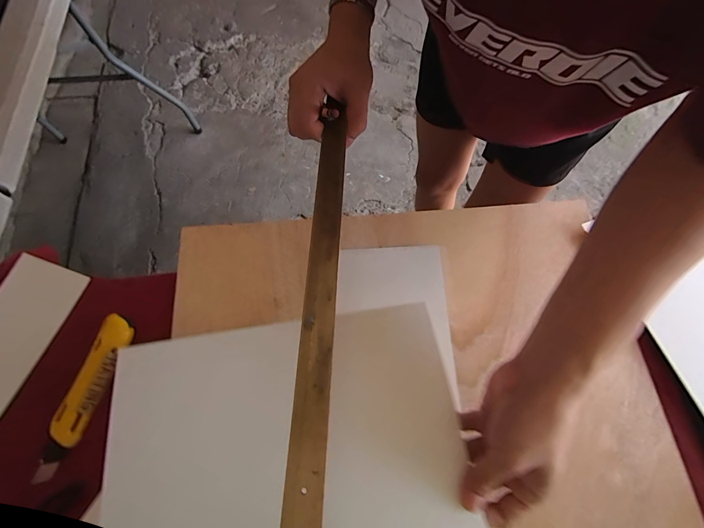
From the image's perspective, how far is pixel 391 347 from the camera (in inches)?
12.95

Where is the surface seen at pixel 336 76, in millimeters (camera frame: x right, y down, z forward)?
(-15, -185, 329)

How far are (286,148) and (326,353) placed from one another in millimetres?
1271

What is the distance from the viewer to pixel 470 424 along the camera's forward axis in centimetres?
30.5

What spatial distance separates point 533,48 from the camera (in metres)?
0.246

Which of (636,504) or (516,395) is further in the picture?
(636,504)

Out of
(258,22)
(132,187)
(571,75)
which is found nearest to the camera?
(571,75)

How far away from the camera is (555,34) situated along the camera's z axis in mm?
322

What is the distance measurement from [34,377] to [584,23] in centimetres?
65.1

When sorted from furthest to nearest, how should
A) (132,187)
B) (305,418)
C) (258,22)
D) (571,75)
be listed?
(258,22) > (132,187) > (571,75) > (305,418)

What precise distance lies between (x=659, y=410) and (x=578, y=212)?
0.233 metres

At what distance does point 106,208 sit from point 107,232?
0.116 meters

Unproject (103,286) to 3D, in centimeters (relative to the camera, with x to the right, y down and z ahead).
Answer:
(-29.3, 2.7, 39.3)

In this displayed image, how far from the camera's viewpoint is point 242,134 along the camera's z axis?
1.404m

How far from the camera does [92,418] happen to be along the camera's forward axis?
33.8 cm

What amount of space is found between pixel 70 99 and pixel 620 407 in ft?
6.562

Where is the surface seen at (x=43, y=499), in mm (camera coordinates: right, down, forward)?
(-290, 222, 314)

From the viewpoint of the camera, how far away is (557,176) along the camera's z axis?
0.545 m

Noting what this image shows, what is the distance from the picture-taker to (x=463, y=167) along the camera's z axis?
2.306 ft

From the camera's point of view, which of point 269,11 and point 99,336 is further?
point 269,11

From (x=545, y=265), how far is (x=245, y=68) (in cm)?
162.4

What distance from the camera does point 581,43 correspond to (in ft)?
1.016

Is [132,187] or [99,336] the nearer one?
[99,336]
